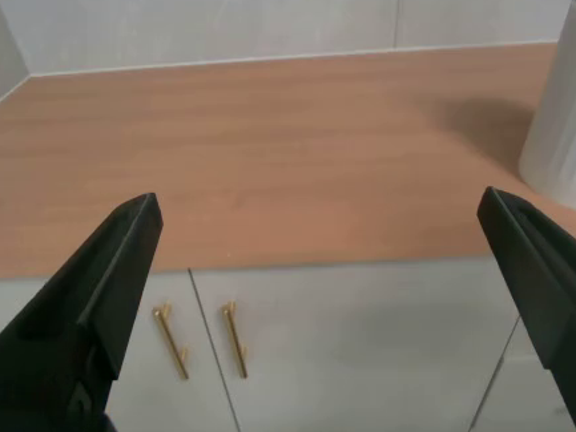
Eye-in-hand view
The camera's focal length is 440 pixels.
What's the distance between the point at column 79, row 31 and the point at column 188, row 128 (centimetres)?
39.7 cm

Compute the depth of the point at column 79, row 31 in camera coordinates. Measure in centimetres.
85.5 cm

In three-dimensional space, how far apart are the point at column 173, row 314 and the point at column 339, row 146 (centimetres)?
30.4 cm

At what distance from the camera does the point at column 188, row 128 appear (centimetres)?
66.2 cm

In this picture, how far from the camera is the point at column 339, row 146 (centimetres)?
59.1 cm

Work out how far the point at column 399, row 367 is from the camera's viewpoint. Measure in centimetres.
59.9 cm

